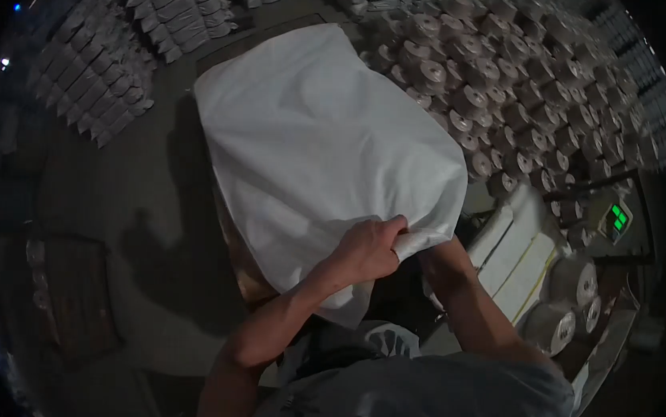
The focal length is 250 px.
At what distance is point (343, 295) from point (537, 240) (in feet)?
2.61

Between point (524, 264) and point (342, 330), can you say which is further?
point (524, 264)

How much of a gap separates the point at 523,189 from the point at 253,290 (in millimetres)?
1011

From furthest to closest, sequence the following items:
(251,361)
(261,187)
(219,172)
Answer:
(219,172) > (261,187) > (251,361)

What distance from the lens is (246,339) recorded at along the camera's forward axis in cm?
31.1

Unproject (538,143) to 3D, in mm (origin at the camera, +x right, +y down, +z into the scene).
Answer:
(1395, -439, 1196)

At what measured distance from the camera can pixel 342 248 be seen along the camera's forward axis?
36.6 cm

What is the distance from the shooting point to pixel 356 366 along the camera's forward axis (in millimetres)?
322

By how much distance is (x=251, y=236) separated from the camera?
0.56 meters

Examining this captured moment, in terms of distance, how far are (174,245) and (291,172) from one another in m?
1.63

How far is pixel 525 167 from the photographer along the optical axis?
4.442 feet

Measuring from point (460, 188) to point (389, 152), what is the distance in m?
0.16

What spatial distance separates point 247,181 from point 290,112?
0.20 meters

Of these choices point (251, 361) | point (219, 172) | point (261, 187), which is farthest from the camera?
point (219, 172)

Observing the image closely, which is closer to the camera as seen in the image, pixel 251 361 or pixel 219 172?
pixel 251 361

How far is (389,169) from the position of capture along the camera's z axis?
0.45 m

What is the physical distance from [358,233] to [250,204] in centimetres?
31.3

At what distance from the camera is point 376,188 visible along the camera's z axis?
0.45 metres

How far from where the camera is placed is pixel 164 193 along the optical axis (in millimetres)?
1624

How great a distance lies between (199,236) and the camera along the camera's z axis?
5.803 feet

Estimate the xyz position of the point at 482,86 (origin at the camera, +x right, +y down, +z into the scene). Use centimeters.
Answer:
(96.2, -78.6, 122.6)

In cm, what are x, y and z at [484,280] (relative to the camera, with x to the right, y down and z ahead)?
(50.7, 24.4, 68.7)
